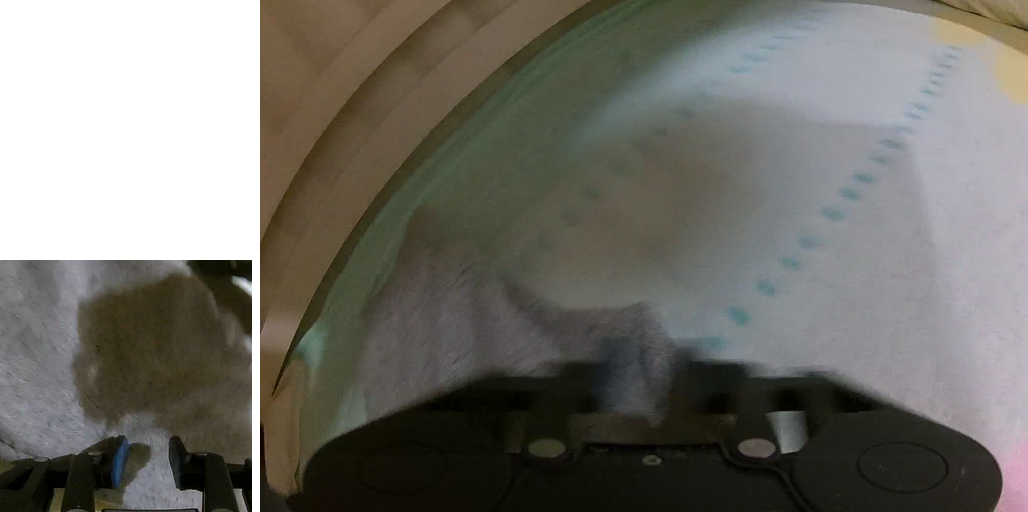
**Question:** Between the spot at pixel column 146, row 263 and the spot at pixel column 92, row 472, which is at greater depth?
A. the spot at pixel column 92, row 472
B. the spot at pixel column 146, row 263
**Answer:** B

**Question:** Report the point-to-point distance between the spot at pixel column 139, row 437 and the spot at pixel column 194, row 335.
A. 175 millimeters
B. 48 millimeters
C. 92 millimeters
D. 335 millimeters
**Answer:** C

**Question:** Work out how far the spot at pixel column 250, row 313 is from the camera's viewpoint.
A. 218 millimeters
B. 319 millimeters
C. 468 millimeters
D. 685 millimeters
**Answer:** A

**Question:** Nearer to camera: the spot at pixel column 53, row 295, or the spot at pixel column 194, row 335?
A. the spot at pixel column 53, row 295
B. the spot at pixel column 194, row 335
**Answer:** A

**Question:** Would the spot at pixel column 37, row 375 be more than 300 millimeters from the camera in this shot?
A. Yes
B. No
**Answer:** B

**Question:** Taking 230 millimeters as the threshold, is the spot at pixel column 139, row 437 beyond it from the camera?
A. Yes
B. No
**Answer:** B

